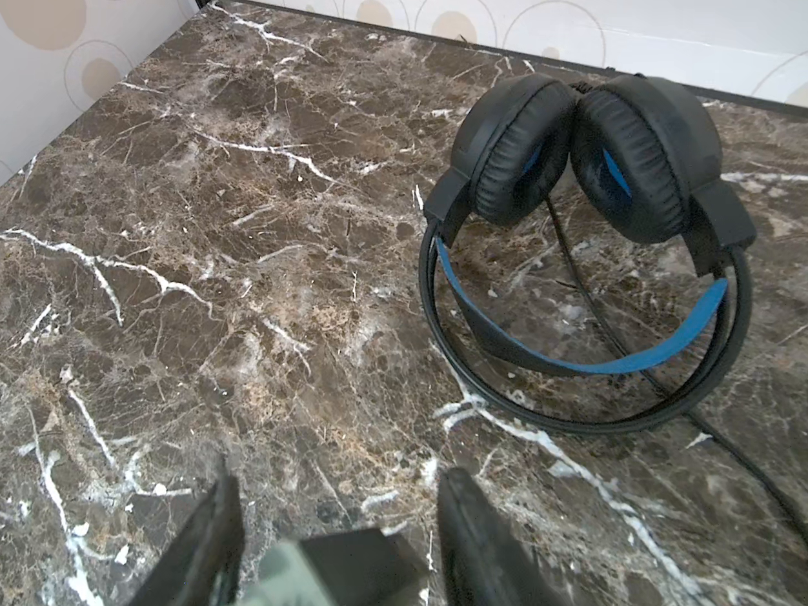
**Question:** To crop the dark block at column 367, row 566 out of the photo while keeping the black headset at column 637, row 167, which edge should you trim from: bottom or top?
**Answer:** bottom

**Question:** Held up as a printed transparency and seen from its reverse side, which side of the dark block at column 367, row 566 would the black headset at column 637, row 167 be on, right or left?
**Answer:** left

**Question:** For someone facing the camera, would it be right to tell them the dark block at column 367, row 566 is on their left compared to the black headset at column 637, row 167?
**Answer:** no

